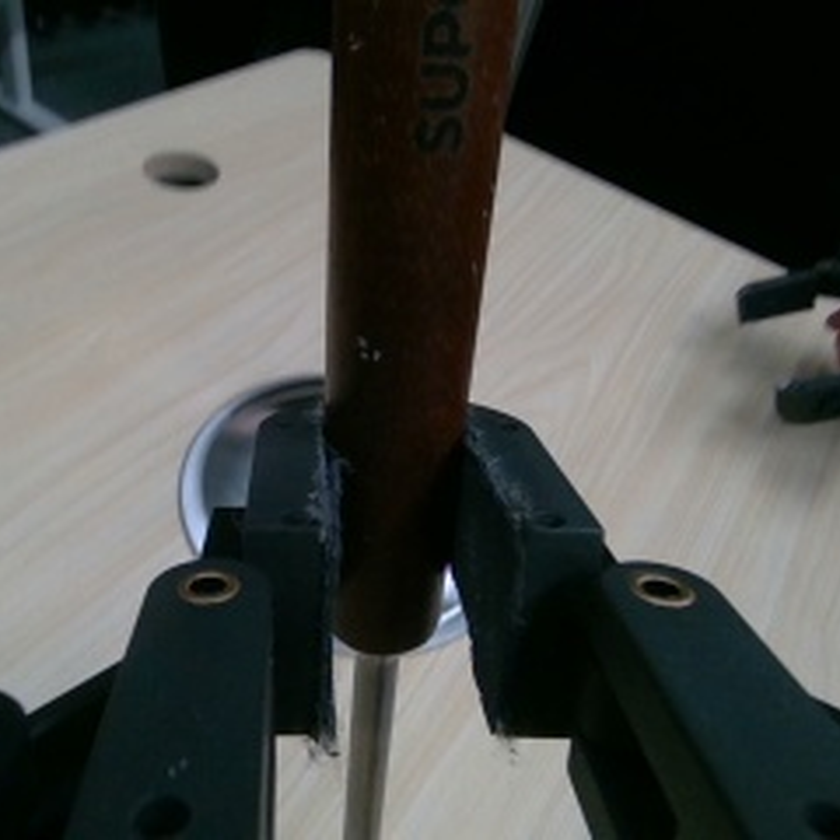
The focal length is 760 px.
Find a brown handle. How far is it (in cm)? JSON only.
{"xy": [421, 50], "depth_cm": 7.0}
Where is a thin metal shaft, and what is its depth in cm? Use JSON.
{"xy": [376, 670], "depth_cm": 11.4}
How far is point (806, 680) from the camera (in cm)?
31.0
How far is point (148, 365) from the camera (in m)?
0.37
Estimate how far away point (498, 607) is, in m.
0.08
